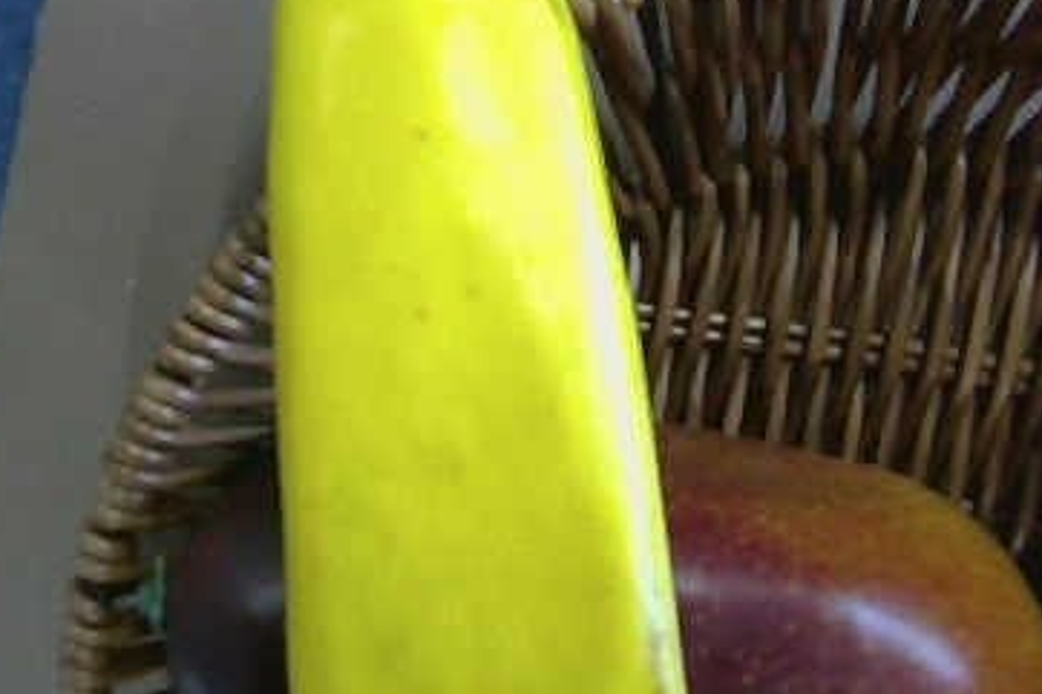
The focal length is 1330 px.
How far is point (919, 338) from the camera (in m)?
0.204
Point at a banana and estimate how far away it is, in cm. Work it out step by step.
Pixel: (485, 637)
Endpoints: (277, 347), (632, 312)
Apparent size = sqrt((632 - 277)^2 + (347 - 312)^2) = 357 px
True size: about 3.3 cm
Distance = focal length * true size / apparent size = 1330 * 3.3 / 357 = 12.3 cm
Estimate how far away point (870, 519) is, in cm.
16.8
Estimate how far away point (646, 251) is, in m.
0.204
